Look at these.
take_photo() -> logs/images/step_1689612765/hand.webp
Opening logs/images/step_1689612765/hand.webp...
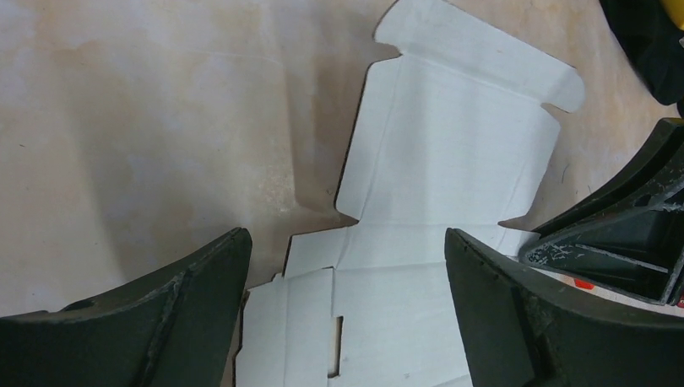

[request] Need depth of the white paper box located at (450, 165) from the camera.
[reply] Approximately 20.9 centimeters
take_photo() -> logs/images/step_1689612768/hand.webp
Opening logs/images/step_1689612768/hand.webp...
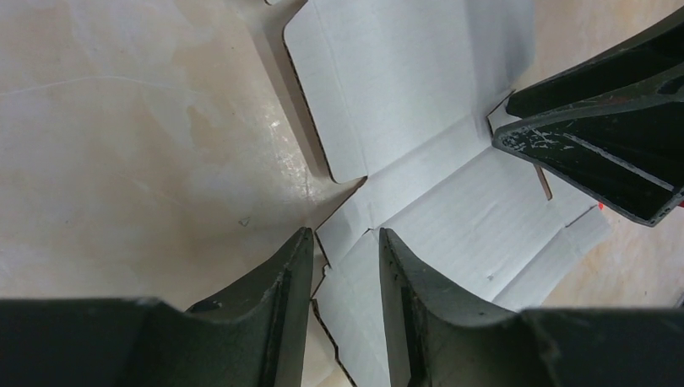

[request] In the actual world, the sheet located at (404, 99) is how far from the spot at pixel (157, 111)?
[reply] Approximately 10.6 centimeters
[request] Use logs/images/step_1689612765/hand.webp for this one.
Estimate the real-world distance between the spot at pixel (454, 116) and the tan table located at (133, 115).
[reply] Approximately 15.4 centimeters
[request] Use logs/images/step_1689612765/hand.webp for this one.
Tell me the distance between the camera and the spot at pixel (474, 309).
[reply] Approximately 11.3 centimeters
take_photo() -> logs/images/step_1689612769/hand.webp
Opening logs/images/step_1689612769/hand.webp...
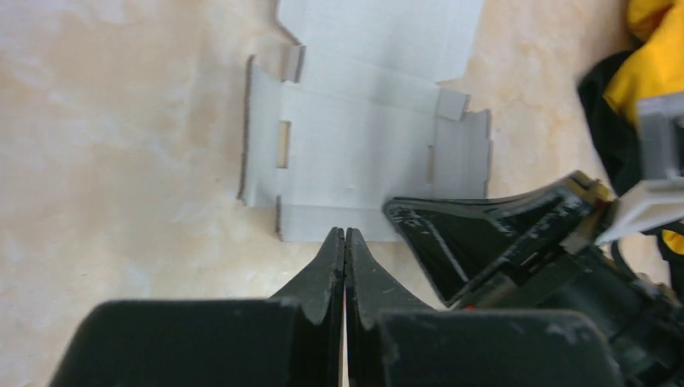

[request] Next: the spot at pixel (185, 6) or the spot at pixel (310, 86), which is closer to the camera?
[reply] The spot at pixel (185, 6)
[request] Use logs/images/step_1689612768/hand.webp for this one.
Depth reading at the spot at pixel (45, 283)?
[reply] Approximately 11.1 centimeters
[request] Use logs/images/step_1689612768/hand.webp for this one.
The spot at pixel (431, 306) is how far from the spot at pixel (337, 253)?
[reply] Approximately 9.6 centimeters
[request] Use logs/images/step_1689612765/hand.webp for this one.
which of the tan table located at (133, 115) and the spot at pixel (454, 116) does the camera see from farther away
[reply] The spot at pixel (454, 116)
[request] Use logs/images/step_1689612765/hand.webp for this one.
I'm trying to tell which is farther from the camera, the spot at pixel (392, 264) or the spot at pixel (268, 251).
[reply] The spot at pixel (392, 264)
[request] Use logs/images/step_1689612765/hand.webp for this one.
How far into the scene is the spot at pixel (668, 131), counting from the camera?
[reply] Approximately 21.0 centimeters
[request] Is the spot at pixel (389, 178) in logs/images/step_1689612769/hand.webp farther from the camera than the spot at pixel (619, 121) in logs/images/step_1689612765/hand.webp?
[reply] No
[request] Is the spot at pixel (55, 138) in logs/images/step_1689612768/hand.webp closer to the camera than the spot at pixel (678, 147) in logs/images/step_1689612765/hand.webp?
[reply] Yes
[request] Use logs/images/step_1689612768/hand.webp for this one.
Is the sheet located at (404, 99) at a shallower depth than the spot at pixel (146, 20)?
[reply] No
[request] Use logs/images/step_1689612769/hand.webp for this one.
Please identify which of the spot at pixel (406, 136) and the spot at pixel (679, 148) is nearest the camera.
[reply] The spot at pixel (679, 148)
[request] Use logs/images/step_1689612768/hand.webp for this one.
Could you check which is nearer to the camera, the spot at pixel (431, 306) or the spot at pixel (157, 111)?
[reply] The spot at pixel (431, 306)
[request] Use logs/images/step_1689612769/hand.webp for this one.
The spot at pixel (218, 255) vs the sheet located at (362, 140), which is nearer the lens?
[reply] The spot at pixel (218, 255)
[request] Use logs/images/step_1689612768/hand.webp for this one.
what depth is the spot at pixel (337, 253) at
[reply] Approximately 16.7 centimeters
